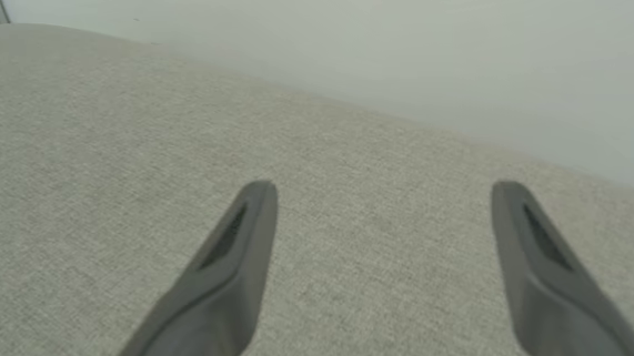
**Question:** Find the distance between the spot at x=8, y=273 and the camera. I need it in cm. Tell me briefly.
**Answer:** Along the camera's viewing axis, the spot at x=8, y=273 is 23.8cm out.

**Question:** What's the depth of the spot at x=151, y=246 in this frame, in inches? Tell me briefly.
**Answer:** The camera sees the spot at x=151, y=246 at a depth of 9.6in.

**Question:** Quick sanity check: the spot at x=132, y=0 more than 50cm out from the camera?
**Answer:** Yes

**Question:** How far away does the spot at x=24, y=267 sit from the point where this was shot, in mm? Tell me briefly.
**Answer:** Looking through the camera, the spot at x=24, y=267 is about 239mm away.

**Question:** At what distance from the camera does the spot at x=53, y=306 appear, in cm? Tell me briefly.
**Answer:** The range from the camera to the spot at x=53, y=306 is 22.0cm.

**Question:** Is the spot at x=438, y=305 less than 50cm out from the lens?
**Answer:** Yes

